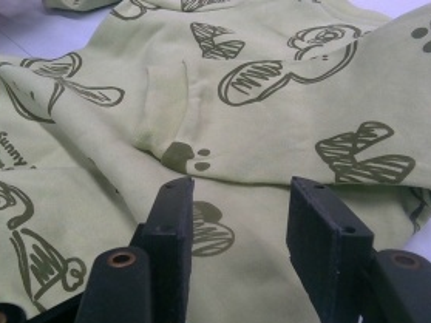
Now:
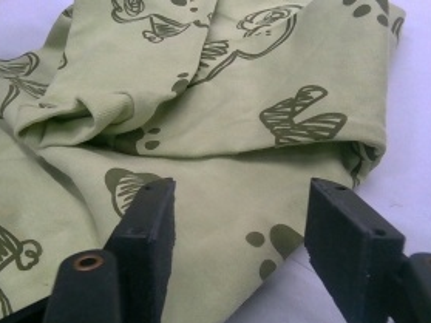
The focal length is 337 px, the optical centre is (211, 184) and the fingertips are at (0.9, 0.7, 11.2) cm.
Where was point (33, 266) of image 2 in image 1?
[78, 287]
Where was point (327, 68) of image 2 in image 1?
[393, 105]
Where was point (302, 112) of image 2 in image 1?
[364, 149]
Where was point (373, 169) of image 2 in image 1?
out of view
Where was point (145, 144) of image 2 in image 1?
[195, 165]
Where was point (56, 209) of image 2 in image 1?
[101, 226]
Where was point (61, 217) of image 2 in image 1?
[106, 235]
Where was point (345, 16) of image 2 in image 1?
[413, 49]
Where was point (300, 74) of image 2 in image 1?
[361, 108]
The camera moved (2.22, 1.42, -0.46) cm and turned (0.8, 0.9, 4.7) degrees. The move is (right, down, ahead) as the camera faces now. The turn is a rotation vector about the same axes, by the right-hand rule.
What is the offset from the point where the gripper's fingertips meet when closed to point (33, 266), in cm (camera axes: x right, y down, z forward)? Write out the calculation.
Same point in image 1: (78, 287)
Lens distortion: small
With the camera's turn undone = (78, 287) rotated by (-0.8, -0.9, -4.7) degrees = (80, 304)
Shift in x = 80 - 33 = 47 px
Pixels from centre = 80 - 211 = -131 px
Depth = (focal length · move right - pixels from centre · move ahead) / shift = (337 · 2.22 - (-131) · (-0.46)) / 47 = (748.14 - 60.26) / 47 = 687.88 / 47 = 14.6 cm
Right of the camera = (x - centre x) · depth / focal length = (33 - 211) · 14.6 / 337 = -7.7 cm
Down from the camera = (y - centre y) · depth / focal length = (266 - 184) · 14.6 / 337 = 3.6 cm
Offset = (right, down, depth) - fingertips = (-7.7, 3.6, 14.6) - (0.9, 0.7, 11.2) = (-8.6, 2.9, 3.4) cm
Would the fingertips close on that exact spot? no
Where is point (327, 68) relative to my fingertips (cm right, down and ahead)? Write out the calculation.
Same point in image 1: (393, 105)
Lens distortion: small
With the camera's turn undone = (393, 105) rotated by (-0.8, -0.9, -4.7) degrees = (379, 96)
Shift in x = 379 - 327 = 52 px
Pixels from centre = 379 - 211 = 168 px
Depth = (focal length · move right - pixels from centre · move ahead) / shift = (337 · 2.22 - 168 · (-0.46)) / 52 = (748.14 - (-77.28)) / 52 = 825.42 / 52 = 15.9 cm
Right of the camera = (x - centre x) · depth / focal length = (327 - 211) · 15.9 / 337 = 5.5 cm
Down from the camera = (y - centre y) · depth / focal length = (68 - 184) · 15.9 / 337 = -5.5 cm
Offset = (right, down, depth) - fingertips = (5.5, -5.5, 15.9) - (0.9, 0.7, 11.2) = (4.6, -6.2, 4.7) cm
Would the fingertips close on that exact spot? no
